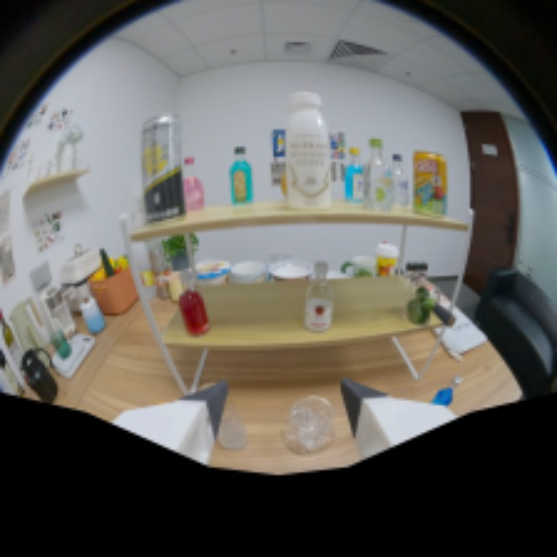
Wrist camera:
The surface at <326, 100> vs the surface at <341, 409>: is the first one nearer the camera? (Y/N) Answer: N
Find the depth of the surface at <252, 123>. Answer: 63.8 inches
How far are the surface at <252, 123> and the surface at <326, 100> from each other? Answer: 30.4 inches
Which sits further from the lens, the surface at <177, 239> or the surface at <138, 389>? Answer: the surface at <177, 239>
